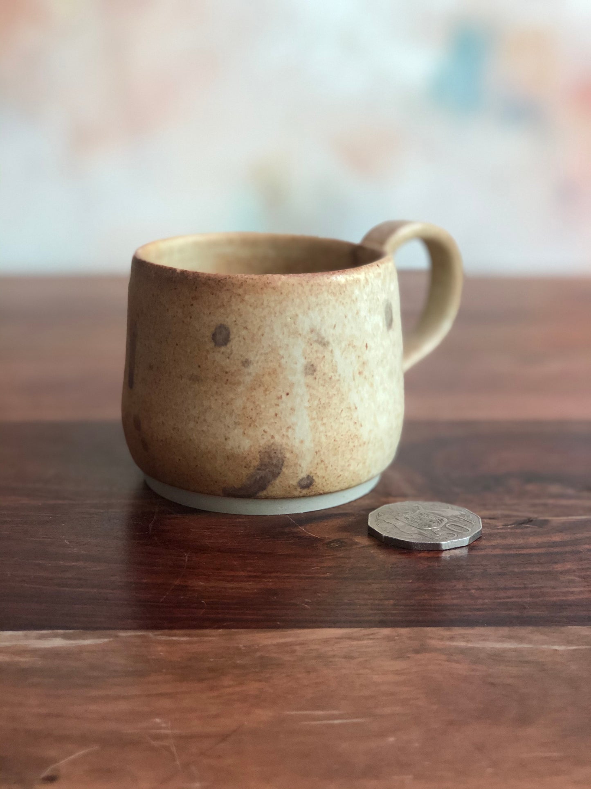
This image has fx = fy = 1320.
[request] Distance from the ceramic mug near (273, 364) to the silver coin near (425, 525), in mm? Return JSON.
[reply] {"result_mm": 68}
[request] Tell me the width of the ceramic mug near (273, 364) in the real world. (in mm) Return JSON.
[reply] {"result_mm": 87}
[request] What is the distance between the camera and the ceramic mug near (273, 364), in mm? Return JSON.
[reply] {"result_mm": 375}
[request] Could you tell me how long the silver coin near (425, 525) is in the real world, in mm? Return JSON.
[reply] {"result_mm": 33}
